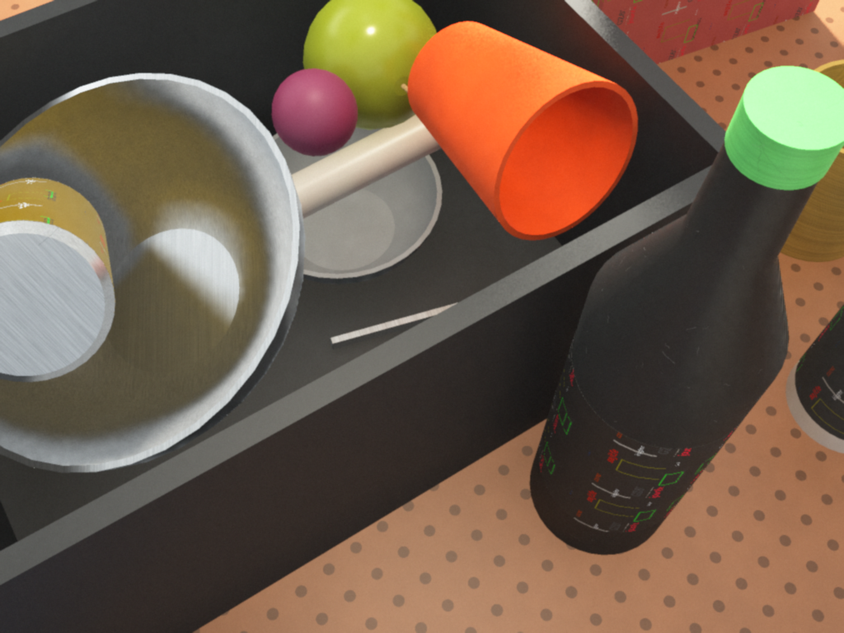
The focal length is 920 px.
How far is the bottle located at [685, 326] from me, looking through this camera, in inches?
12.2

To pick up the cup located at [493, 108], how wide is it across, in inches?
2.8

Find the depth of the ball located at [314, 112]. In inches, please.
17.3

